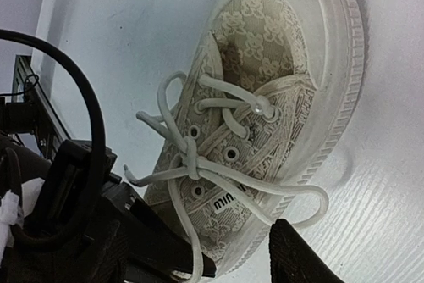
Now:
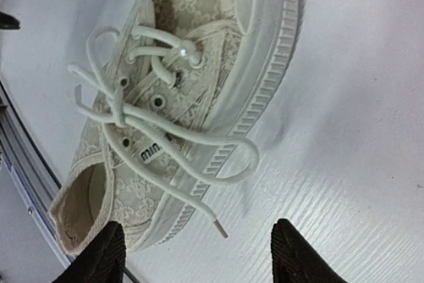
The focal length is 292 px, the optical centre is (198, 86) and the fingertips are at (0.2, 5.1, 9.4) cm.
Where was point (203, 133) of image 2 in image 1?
[276, 183]
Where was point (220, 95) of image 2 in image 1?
[293, 147]
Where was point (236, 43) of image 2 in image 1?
[309, 98]
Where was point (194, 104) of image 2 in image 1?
[268, 157]
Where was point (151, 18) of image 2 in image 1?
[218, 68]
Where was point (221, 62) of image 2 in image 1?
[294, 117]
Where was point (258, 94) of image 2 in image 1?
[328, 140]
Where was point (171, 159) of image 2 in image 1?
[244, 207]
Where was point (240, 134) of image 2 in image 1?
[309, 176]
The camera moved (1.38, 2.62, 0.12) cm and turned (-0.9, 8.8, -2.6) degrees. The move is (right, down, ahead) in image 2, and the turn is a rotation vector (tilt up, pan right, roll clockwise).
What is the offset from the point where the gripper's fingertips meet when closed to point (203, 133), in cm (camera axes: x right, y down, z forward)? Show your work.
Same point in image 1: (276, 183)
Lens distortion: too large to triangulate
Estimated depth: about 15.1 cm
Right of the camera = (x - centre x) * depth / focal length = (203 - 198) * 15.1 / 292 = 0.3 cm
Down from the camera = (y - centre y) * depth / focal length = (133 - 86) * 15.1 / 292 = 2.4 cm
From the fingertips = (right, down, depth) - fingertips = (0.3, 2.4, 15.1) - (0.2, 5.1, 9.4) = (0.1, -2.7, 5.7) cm
Between the fingers? no
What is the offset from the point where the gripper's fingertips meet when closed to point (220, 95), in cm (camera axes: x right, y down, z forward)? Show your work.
Same point in image 1: (293, 147)
Lens distortion: too large to triangulate
Estimated depth: about 14.6 cm
Right of the camera = (x - centre x) * depth / focal length = (220 - 198) * 14.6 / 292 = 1.1 cm
Down from the camera = (y - centre y) * depth / focal length = (95 - 86) * 14.6 / 292 = 0.5 cm
From the fingertips = (right, down, depth) - fingertips = (1.1, 0.5, 14.6) - (0.2, 5.1, 9.4) = (0.9, -4.6, 5.2) cm
Between the fingers? no
